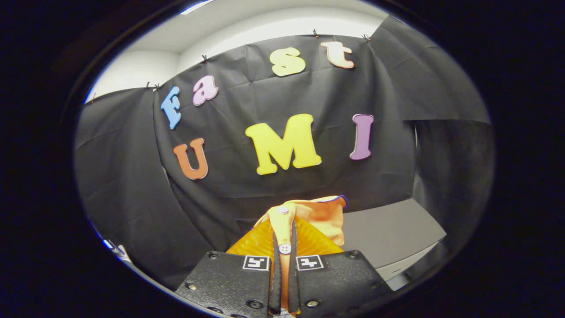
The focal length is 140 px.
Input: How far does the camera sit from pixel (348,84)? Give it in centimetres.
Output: 60.7
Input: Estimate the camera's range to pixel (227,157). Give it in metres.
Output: 0.779
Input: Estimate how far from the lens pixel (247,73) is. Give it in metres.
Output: 0.625
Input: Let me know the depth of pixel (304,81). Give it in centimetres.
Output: 62.7
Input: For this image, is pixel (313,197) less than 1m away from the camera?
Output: Yes
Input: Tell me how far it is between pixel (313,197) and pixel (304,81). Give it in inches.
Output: 29.6
